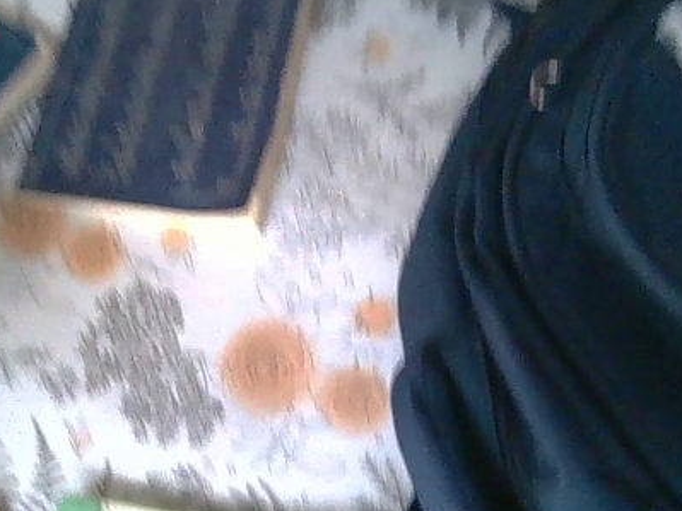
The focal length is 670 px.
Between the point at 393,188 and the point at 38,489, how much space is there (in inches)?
8.41

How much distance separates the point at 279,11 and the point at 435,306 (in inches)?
7.07

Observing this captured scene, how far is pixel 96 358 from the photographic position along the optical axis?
306 mm

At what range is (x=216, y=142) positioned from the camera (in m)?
0.32

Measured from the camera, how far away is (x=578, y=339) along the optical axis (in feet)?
0.68

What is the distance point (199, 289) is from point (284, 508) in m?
0.11

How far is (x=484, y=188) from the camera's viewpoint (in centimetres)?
23.3

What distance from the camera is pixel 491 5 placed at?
0.34 meters

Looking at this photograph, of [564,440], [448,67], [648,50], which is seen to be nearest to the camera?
[564,440]

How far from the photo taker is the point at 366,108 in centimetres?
32.7

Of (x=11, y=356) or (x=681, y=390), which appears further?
(x=11, y=356)

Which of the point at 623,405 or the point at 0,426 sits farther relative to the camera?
the point at 0,426

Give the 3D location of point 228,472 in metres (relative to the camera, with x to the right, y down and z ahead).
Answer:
(-0.049, 0.094, 0.282)

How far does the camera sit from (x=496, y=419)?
21.7 cm

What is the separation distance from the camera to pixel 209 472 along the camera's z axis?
11.14 inches

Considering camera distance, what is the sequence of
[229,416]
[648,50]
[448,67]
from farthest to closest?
[448,67] > [229,416] > [648,50]

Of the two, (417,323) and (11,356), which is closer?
(417,323)

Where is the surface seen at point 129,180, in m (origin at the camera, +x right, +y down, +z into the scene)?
(-0.102, -0.036, 0.321)

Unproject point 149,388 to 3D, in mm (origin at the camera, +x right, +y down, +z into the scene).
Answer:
(-88, 61, 298)

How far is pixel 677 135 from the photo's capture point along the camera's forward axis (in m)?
0.22

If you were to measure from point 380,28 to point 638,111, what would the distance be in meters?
0.15

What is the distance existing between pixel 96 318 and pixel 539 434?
0.21m

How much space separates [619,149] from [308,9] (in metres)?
0.18
